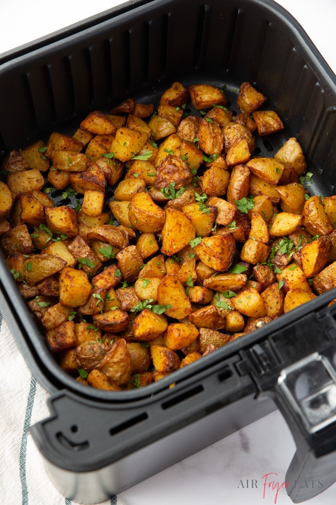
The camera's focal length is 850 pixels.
the crispy potato piece at <176, 232> - width: 24 millimetres.
distance the golden brown potato at <249, 98> to the crispy potato piece at <176, 232>: 138 millimetres.
the golden brown potato at <249, 98> measured width: 21 millimetres.
